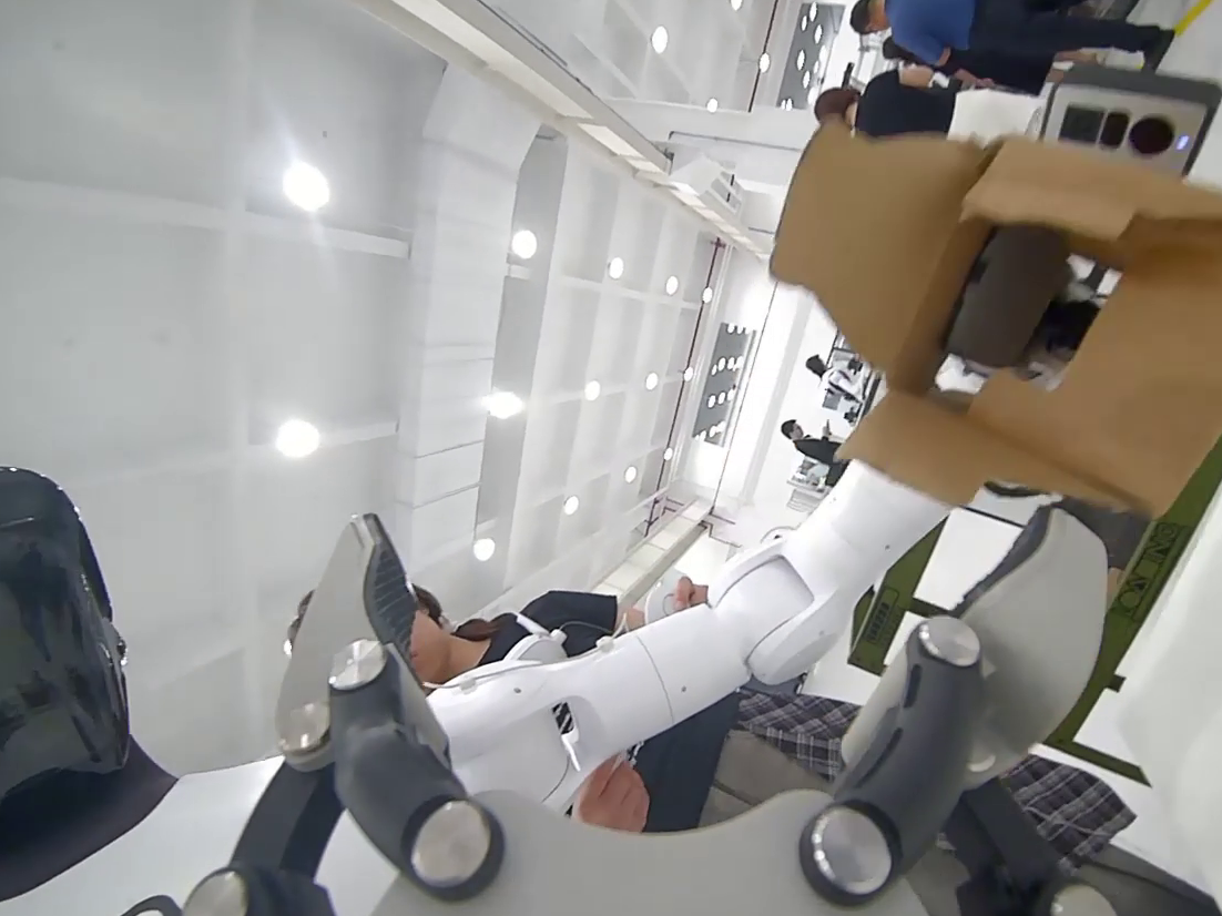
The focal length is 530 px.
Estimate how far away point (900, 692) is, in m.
0.07
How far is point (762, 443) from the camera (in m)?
6.59
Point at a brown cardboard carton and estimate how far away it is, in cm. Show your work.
Location: (885, 229)
Edge pixels: (971, 497), (1080, 149)
Apparent size = √((1080 − 971)² + (497 − 149)²) = 365 px
Real size ≈ 9.1 cm
Distance = focal length × real size / apparent size = 530 × 9.1 / 365 = 13.2 cm
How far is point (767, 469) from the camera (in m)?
6.59
